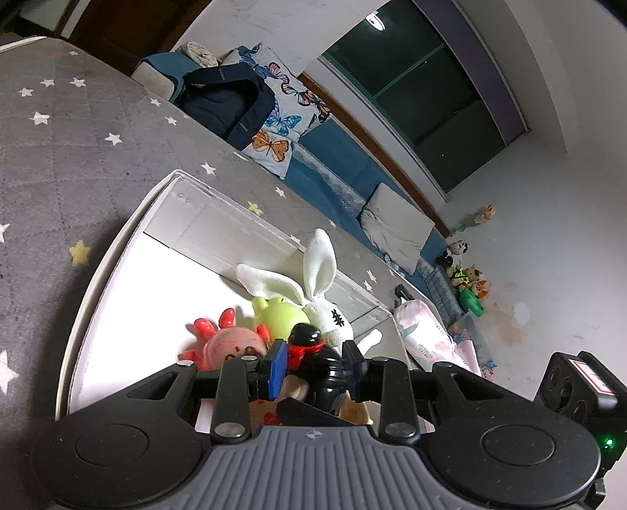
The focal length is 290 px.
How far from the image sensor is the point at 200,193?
19.9cm

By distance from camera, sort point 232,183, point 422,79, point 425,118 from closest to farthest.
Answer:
1. point 232,183
2. point 422,79
3. point 425,118

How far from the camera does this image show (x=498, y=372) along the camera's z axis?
5.901 feet

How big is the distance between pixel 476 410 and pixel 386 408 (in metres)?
0.025

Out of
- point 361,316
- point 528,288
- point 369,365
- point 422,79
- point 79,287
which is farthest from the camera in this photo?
point 422,79

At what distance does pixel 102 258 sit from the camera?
174mm

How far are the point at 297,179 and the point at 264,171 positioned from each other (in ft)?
3.636

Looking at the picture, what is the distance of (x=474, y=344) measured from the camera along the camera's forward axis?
1787 millimetres

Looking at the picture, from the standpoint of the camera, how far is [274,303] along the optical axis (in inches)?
9.04

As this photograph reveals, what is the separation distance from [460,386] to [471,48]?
3078mm

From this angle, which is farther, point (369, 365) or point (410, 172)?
point (410, 172)

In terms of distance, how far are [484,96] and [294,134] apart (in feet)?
7.197

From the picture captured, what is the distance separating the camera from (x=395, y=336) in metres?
0.326

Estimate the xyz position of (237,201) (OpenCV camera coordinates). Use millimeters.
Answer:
(-102, -98, 364)

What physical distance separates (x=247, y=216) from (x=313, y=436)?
7.53 inches

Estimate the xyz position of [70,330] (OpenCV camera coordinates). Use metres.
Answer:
(-0.152, 0.033, 0.131)

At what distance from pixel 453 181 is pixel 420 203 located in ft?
2.458

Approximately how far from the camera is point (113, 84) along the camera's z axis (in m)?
0.283

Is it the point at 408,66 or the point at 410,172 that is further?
the point at 410,172

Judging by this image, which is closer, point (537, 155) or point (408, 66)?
point (408, 66)

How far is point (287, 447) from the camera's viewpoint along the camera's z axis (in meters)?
0.055

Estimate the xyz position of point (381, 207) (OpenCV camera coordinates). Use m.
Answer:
(0.459, -0.481, 1.973)

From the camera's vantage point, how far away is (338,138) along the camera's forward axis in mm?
1719
